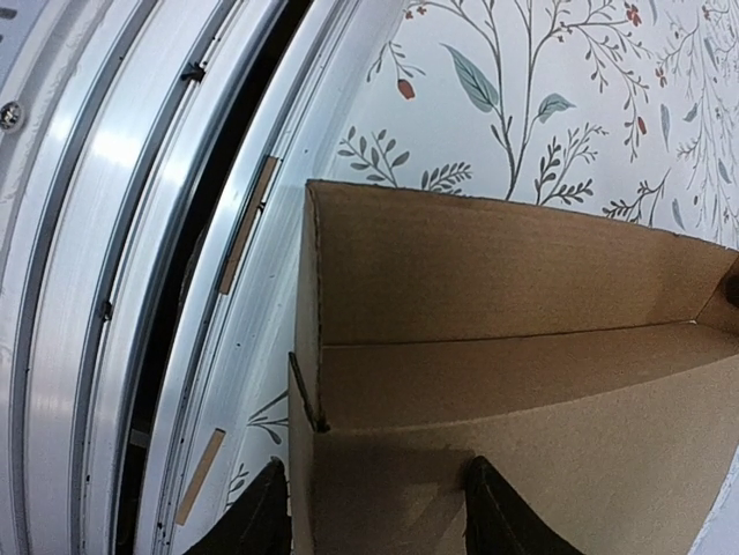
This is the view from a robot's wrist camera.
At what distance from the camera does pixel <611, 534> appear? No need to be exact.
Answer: 12 centimeters
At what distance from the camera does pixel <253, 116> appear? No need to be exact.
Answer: 13 centimeters
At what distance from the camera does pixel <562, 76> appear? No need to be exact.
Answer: 16 centimeters
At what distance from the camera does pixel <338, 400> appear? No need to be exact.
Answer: 10 centimeters
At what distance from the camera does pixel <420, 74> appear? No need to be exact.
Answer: 14 centimeters
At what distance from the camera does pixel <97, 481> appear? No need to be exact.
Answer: 12 centimeters
